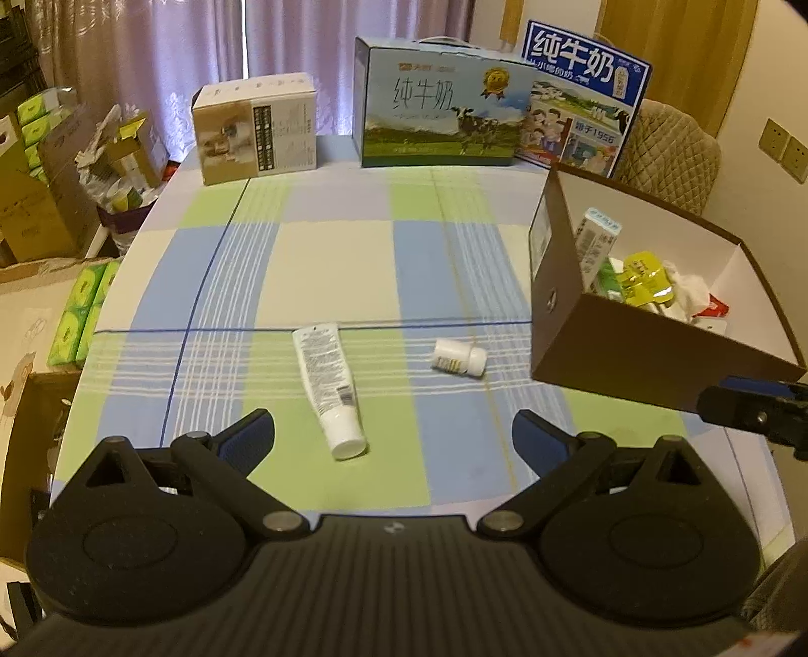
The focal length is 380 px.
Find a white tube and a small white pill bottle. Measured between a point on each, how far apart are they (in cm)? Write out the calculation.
White tube: pixel (330, 386), depth ≈ 30.6 cm
Small white pill bottle: pixel (458, 357), depth ≈ 32.9 cm
Offset across the image ≈ 11.2 cm
Depth offset = 32.9 - 30.6 = 2.3 cm
Straight-line distance = √(offset across the image² + depth offset²) = √(11.2² + 2.3²) = 11.4 cm
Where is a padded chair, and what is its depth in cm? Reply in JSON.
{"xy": [671, 152], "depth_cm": 65.0}
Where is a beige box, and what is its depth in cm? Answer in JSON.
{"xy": [256, 135], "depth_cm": 47.7}
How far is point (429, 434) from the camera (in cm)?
30.3
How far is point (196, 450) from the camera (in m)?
0.081
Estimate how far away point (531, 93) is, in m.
0.513
